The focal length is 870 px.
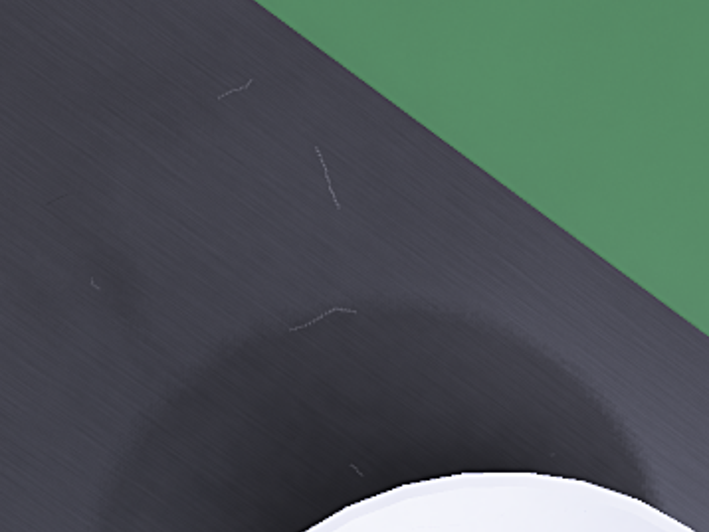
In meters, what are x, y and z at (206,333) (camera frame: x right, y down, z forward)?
(-0.036, 0.017, 0.211)

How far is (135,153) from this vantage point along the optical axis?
0.207m

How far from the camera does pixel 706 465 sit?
0.745 ft

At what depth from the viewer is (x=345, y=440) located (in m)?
0.216

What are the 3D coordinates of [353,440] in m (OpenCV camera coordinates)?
(0.000, 0.044, 0.216)

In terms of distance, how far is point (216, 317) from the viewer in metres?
0.211

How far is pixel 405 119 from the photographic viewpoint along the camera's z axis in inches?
8.44

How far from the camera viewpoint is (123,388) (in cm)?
20.9

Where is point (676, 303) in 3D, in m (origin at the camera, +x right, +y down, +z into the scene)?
(0.080, 0.010, 0.226)

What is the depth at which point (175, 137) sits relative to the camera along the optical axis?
20.8 centimetres

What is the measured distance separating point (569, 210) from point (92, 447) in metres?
0.132

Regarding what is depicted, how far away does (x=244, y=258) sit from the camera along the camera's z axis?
21.1 centimetres

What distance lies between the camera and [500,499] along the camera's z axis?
0.647 feet
